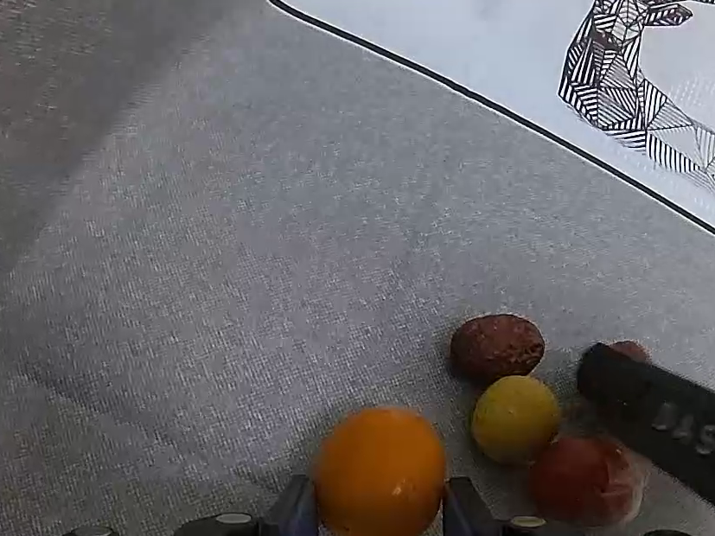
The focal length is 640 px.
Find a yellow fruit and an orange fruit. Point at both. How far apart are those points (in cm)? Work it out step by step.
Yellow fruit: pixel (515, 419), depth ≈ 18.9 cm
Orange fruit: pixel (381, 466), depth ≈ 14.0 cm
Offset in the image plane ≈ 4.0 cm
Depth offset = 18.9 − 14.0 = 4.9 cm
Straight-line distance = √(offset in the image plane² + depth offset²) = √(4.0² + 4.9²) = 6.3 cm
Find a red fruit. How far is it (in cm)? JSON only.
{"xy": [587, 481], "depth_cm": 18.1}
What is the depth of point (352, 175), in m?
0.241
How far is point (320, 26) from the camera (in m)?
0.277
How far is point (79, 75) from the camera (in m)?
0.167
